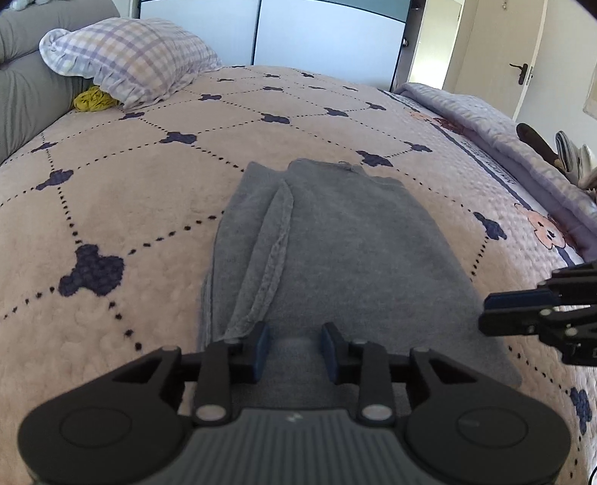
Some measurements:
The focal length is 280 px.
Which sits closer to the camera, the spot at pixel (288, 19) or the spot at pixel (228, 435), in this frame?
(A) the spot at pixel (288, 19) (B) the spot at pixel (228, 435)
(B) the spot at pixel (228, 435)
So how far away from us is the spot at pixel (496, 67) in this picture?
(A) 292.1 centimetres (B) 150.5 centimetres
(B) 150.5 centimetres
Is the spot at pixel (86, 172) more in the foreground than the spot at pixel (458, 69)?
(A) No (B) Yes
(B) Yes
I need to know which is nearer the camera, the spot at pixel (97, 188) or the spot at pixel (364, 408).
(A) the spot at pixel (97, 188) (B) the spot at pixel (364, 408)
(B) the spot at pixel (364, 408)
